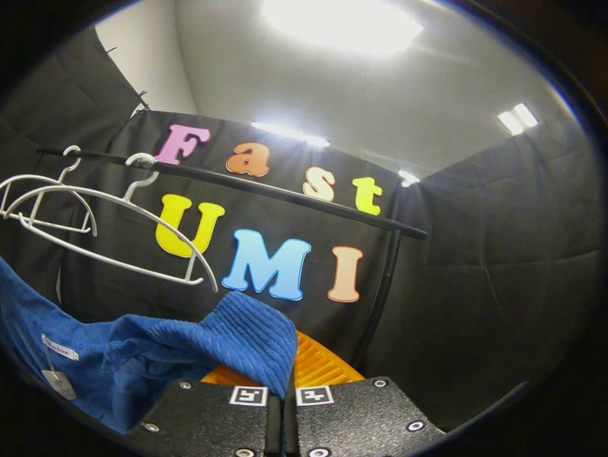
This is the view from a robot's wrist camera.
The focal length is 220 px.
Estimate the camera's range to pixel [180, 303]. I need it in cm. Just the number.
73.6
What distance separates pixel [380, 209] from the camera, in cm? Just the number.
118.8
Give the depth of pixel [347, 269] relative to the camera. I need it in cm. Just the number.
102.1
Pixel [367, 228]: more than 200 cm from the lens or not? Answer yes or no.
No
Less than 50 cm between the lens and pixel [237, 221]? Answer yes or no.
No
